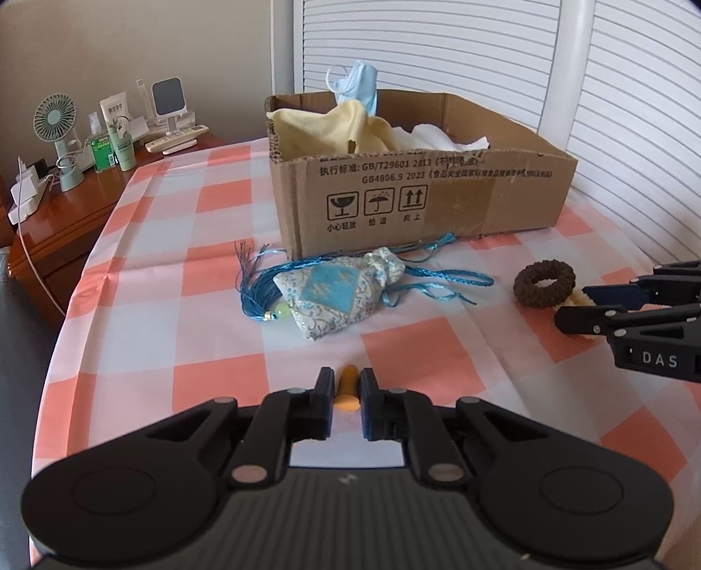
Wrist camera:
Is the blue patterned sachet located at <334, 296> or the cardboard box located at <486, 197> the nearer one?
blue patterned sachet
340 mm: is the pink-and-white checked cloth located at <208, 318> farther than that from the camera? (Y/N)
N
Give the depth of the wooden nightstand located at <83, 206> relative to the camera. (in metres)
0.43
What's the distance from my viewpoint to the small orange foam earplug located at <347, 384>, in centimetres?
14
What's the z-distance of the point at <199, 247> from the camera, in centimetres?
25
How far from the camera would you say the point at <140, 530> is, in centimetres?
4
